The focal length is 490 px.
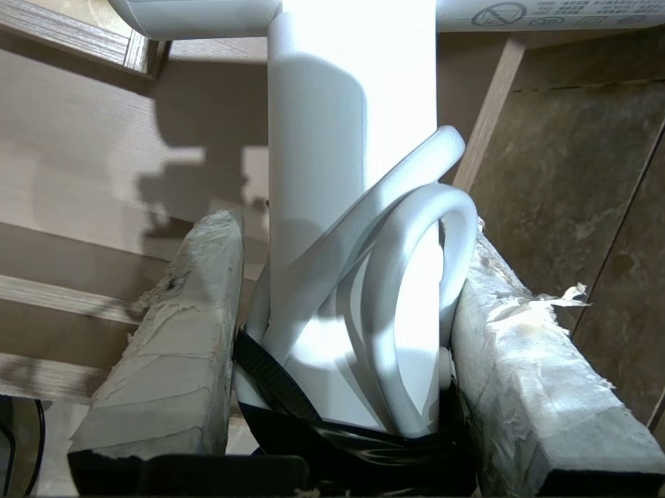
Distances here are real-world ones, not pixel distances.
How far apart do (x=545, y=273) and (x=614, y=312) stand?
0.249 ft

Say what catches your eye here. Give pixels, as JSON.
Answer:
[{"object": "hair dryer", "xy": [353, 170]}, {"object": "coiled white cord", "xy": [408, 282]}]

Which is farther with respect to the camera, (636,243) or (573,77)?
(573,77)

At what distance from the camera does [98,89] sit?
1.304 feet

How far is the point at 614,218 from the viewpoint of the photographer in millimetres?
390

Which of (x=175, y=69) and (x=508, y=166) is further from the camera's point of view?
(x=508, y=166)

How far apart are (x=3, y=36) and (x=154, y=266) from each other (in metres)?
0.222

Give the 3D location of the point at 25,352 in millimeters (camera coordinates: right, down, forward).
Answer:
(-184, 62, 275)

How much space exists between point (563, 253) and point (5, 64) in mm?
489

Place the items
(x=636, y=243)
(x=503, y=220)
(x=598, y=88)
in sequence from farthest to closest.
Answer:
(x=503, y=220) > (x=598, y=88) > (x=636, y=243)

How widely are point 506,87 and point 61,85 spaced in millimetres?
362

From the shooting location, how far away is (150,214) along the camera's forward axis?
44.0 cm

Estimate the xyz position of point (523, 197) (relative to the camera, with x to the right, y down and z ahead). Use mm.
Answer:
(184, -50, 485)

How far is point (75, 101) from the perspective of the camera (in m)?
0.395

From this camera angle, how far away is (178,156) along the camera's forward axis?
0.433m

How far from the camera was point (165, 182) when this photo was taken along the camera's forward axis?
0.436 meters

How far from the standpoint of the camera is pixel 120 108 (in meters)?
0.408

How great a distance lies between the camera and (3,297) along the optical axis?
12.67 inches
